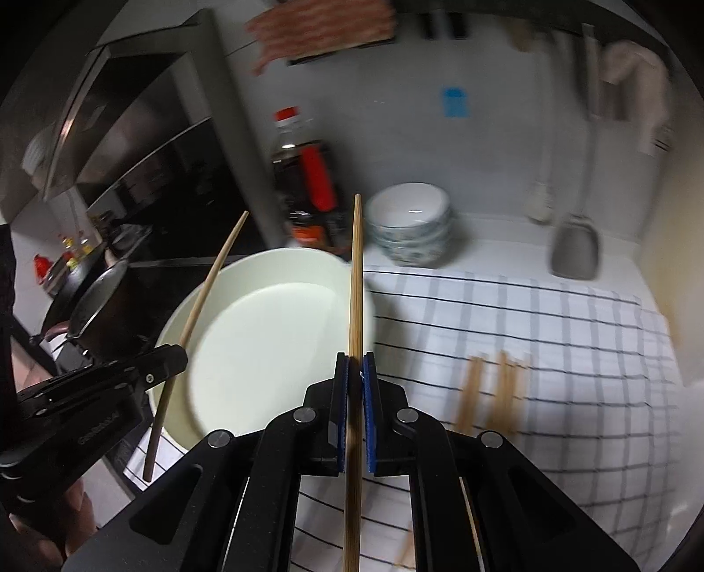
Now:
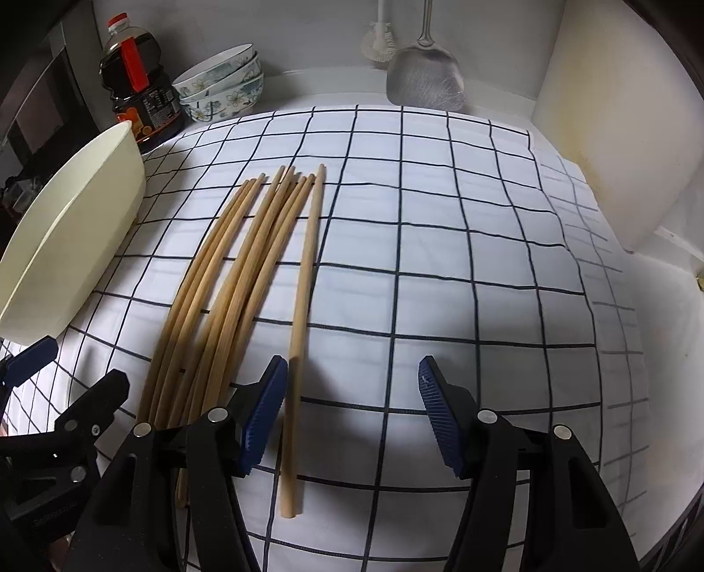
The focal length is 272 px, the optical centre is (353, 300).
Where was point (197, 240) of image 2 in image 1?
[441, 406]
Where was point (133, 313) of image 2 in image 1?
hidden
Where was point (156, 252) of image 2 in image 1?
hidden
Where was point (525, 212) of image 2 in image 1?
[629, 380]
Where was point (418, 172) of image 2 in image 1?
[575, 355]
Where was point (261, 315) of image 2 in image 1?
hidden
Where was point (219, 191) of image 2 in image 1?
[446, 360]
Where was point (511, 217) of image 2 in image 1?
[621, 386]
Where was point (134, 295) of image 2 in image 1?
hidden
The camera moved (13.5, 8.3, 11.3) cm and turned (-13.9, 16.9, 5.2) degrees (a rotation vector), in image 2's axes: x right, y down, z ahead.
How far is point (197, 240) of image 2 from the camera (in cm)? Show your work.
Same point in image 1: (441, 406)
Lens distortion: too large to triangulate
Depth by eye ≈ 17.7 cm
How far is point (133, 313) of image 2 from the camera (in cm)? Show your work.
Same point in image 1: hidden, so can't triangulate
Depth by eye ≈ 14.8 cm
